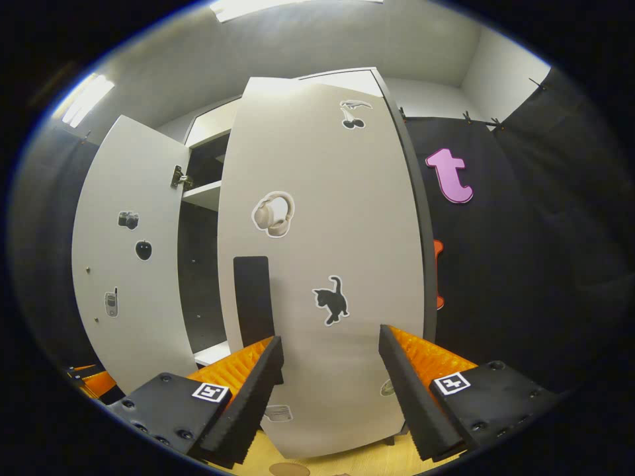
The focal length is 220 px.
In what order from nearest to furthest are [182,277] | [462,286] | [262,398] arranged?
[262,398] → [182,277] → [462,286]

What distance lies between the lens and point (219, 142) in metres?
0.44

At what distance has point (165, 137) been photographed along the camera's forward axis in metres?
0.34

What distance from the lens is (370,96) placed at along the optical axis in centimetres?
26.4

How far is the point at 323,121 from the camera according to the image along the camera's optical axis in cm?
24.0

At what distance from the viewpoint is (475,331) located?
1.892 feet

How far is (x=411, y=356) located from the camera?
0.10 metres

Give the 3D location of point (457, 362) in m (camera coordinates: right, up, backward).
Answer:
(0.074, -0.074, -0.074)

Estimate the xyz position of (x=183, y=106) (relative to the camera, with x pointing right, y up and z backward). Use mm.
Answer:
(-1361, 1523, -1391)

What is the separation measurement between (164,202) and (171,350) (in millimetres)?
373

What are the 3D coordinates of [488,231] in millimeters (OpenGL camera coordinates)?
(651, 32, -610)

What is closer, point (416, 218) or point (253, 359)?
point (253, 359)

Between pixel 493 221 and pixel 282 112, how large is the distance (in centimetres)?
82.6

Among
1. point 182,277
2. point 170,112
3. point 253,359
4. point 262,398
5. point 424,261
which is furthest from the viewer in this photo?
point 170,112

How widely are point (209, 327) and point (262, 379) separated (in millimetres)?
506

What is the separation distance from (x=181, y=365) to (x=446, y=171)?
3.652ft

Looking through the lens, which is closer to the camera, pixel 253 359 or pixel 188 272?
pixel 253 359

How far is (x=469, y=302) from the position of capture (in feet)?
1.99

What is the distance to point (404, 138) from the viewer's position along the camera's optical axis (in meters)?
0.25

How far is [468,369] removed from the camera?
6.5 cm

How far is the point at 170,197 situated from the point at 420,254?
1.632 feet

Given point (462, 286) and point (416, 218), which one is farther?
point (462, 286)

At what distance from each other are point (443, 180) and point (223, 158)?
781 millimetres
